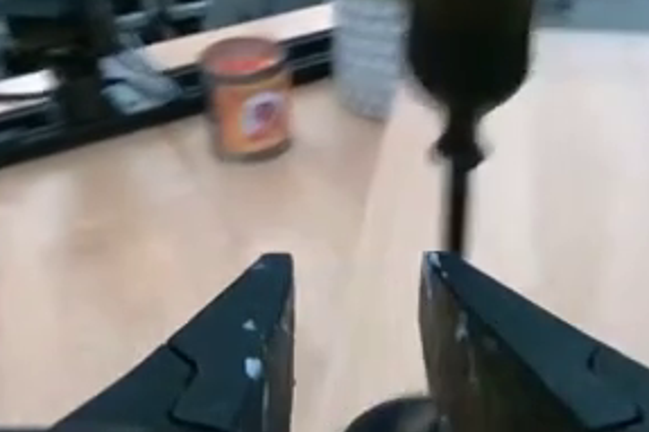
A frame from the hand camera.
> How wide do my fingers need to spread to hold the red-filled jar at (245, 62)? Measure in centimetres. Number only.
7.2
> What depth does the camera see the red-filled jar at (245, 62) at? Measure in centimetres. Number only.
62.8
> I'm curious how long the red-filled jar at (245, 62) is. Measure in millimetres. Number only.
112
